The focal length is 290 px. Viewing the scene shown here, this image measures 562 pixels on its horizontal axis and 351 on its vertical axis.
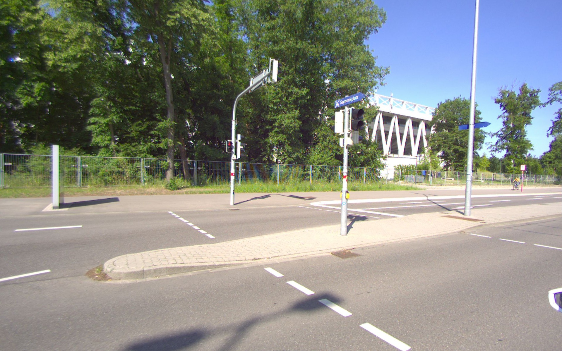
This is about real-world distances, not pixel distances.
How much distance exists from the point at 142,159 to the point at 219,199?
789 cm

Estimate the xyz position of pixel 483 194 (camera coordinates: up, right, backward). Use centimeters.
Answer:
(-139, 1777, -2558)

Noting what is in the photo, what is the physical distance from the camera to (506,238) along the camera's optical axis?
7235 millimetres

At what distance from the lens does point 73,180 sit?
17.8 meters

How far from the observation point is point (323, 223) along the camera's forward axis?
29.1 feet

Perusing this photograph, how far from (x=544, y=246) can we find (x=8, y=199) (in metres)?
18.8

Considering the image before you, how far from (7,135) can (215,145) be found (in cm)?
1726

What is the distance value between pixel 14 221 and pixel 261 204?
9262mm

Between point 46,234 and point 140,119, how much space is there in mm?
16233

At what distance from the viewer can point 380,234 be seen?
24.0ft

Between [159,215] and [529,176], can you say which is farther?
[529,176]

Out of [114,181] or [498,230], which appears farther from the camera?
[114,181]

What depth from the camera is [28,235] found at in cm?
673

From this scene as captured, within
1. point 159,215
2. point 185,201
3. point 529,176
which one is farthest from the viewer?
point 529,176

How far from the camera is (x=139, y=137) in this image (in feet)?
69.6

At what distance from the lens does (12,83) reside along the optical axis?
17.1m

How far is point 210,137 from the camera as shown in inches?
1124

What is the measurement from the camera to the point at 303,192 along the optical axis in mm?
20032

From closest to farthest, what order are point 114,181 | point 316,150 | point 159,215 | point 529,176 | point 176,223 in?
point 176,223 → point 159,215 → point 114,181 → point 316,150 → point 529,176

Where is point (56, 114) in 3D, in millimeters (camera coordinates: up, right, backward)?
(5340, -20094, -25485)

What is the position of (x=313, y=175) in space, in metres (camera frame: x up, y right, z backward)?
(0.17, 2.87, -27.28)

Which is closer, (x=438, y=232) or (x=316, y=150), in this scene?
(x=438, y=232)

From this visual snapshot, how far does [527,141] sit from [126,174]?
7578cm
